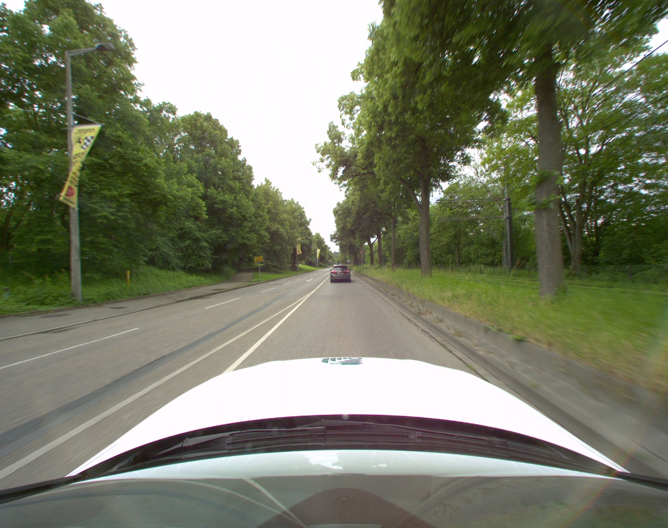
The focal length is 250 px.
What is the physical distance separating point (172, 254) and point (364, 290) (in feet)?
59.3

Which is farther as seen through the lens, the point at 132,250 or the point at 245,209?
the point at 245,209

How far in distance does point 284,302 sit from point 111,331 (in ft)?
17.7

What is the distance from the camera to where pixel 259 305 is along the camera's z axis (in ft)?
31.4

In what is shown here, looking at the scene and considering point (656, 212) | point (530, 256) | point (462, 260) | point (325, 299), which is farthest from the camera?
point (462, 260)

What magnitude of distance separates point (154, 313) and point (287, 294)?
5.80m

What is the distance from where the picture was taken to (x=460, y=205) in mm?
36981

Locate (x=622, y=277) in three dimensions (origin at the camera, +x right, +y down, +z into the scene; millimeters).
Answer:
(17008, 851, 14994)

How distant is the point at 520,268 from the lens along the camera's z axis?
26.5 meters

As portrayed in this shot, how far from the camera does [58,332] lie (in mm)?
6675

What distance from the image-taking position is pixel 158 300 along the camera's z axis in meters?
12.5

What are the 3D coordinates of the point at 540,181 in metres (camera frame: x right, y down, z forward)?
(4.32, -1.72, 5.35)

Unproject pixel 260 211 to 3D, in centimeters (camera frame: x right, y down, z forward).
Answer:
(-967, -618, 3094)

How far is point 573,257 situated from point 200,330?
23953 millimetres

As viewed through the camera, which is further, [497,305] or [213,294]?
[213,294]

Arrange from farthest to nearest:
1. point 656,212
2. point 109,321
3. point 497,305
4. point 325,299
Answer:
point 656,212 > point 325,299 > point 109,321 > point 497,305

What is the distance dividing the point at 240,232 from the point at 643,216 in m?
33.4

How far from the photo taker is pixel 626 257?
15935 mm

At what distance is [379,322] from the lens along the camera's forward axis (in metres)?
6.48

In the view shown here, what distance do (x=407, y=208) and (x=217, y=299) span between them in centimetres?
1313

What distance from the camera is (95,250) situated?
1283cm

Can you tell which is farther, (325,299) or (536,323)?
(325,299)

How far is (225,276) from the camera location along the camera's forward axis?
3025cm
